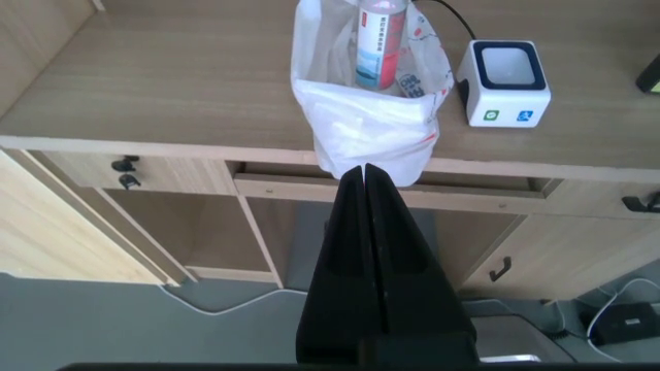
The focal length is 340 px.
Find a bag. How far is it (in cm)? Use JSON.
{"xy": [374, 128], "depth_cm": 37.4}
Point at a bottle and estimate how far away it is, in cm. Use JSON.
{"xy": [382, 20], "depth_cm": 38.2}
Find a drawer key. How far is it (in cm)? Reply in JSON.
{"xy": [496, 276], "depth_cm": 76.7}
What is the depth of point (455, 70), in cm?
55.2
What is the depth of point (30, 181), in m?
0.577
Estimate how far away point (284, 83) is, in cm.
53.7
